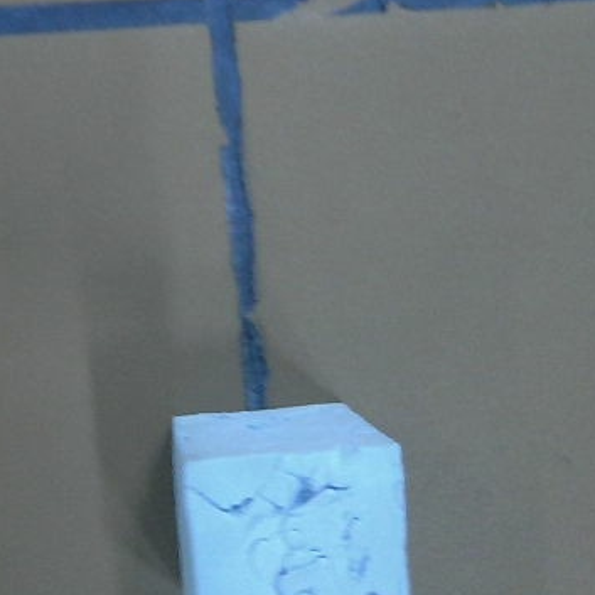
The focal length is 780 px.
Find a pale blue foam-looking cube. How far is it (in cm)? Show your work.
Pixel: (290, 494)
Opposite edges: (178, 517), (405, 505)
Apparent span = √((405 − 178)² + (517 − 505)²) = 227 px
Actual span ≈ 5.9 cm
Depth = focal length × actual span / apparent span = 780 × 5.9 / 227 = 20.3 cm
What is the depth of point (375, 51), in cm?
27.3
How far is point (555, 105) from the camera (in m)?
0.277
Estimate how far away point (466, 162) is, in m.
0.274
